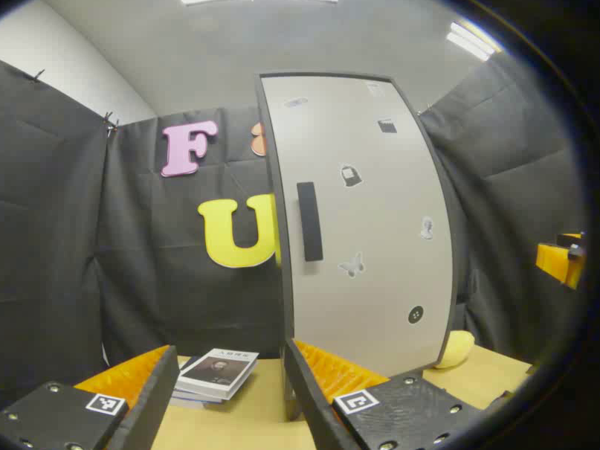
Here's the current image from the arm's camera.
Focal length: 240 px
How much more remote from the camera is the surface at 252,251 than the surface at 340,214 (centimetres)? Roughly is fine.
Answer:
Approx. 54 cm.
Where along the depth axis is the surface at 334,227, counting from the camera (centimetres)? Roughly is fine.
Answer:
Approx. 44 cm.
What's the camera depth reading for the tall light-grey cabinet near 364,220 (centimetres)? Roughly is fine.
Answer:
Approx. 45 cm.
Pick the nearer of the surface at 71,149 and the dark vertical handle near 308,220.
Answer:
The dark vertical handle near 308,220.
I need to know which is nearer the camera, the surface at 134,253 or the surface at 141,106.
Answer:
The surface at 134,253.
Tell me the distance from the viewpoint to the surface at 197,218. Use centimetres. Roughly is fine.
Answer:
Approx. 99 cm.
